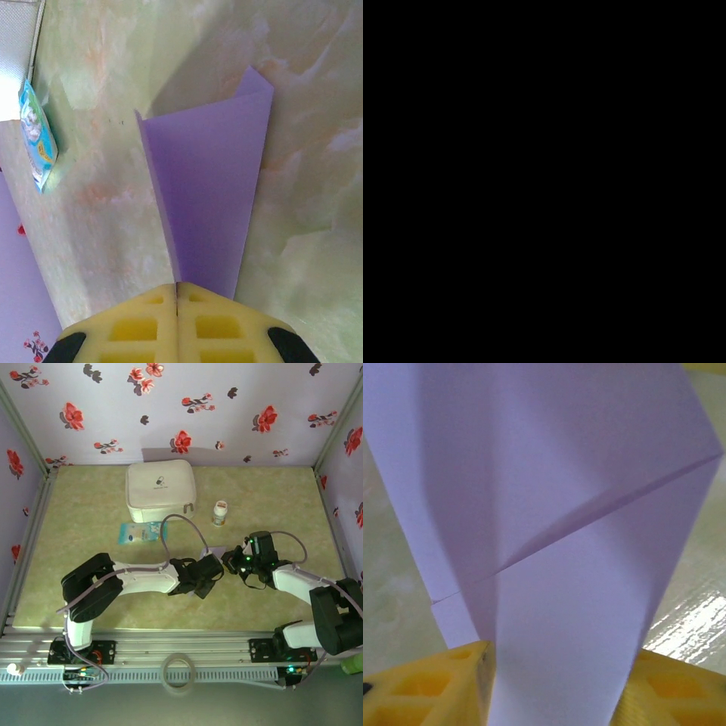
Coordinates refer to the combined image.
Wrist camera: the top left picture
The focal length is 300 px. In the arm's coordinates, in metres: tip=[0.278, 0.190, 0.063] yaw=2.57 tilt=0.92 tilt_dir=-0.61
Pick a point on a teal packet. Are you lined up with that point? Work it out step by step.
Teal packet: at (38, 140)
Spot straight below the gripper: (272, 238)
Gap right in the image ≈ -0.241 m
Gap up in the image ≈ 0.001 m
Image right, in the arm's axes = (cos(yaw), sin(yaw)) = (cos(2.57), sin(2.57)) = (-0.841, 0.541)
Image up, in the arm's axes = (-sin(yaw), cos(yaw)) = (-0.541, -0.841)
Move = gap right × image right + gap up × image up = -0.241 × (-0.841, 0.541) + 0.001 × (-0.541, -0.841) = (0.202, -0.131) m
Target = tip + move = (0.278, 0.190) + (0.202, -0.131) = (0.480, 0.059) m
Distance to move = √(0.202² + (-0.131)²) = 0.241 m
Lined up (within 0.02 m)? 0.241 ≥ 0.02, so no
